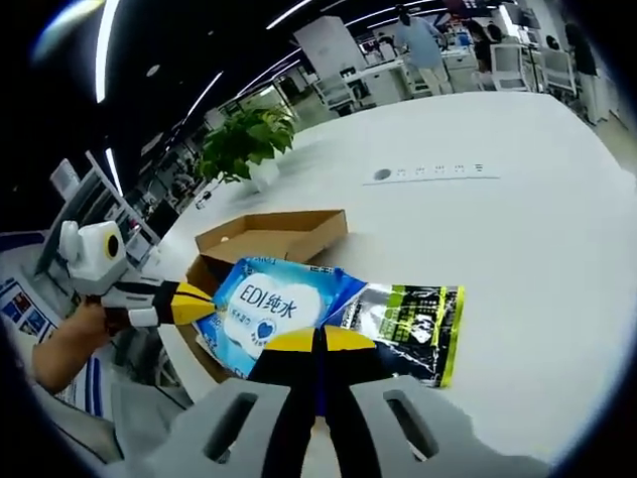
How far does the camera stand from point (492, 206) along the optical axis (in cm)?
24.6

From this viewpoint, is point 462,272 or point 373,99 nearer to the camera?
point 462,272

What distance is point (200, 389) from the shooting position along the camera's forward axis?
0.930 feet

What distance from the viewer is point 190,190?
5253 millimetres

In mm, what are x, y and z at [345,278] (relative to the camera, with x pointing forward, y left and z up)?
(151, -19, -29)

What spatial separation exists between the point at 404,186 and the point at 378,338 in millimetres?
286

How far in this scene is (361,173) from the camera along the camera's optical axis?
0.484 meters

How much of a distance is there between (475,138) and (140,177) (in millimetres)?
7053

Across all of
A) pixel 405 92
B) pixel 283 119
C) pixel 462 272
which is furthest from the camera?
pixel 405 92

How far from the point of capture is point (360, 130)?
27.09 inches

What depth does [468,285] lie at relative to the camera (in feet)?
0.676

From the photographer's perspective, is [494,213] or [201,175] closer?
[494,213]

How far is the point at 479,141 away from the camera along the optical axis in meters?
0.345

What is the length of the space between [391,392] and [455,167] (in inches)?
16.55

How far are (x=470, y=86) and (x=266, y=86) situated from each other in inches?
208.26

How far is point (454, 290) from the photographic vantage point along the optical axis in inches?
8.23

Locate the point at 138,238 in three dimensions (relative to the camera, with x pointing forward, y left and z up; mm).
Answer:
(1688, 1943, -8)
